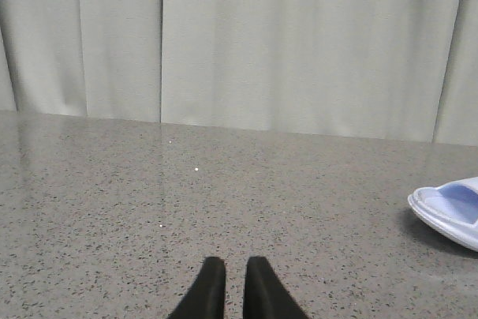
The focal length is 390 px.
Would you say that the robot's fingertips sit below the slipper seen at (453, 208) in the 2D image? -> Yes.
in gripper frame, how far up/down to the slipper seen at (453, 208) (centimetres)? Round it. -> 8 centimetres down.
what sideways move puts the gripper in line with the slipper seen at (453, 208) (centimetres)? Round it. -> 19 centimetres to the right.
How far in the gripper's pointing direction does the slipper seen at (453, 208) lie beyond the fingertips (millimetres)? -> 214 millimetres.
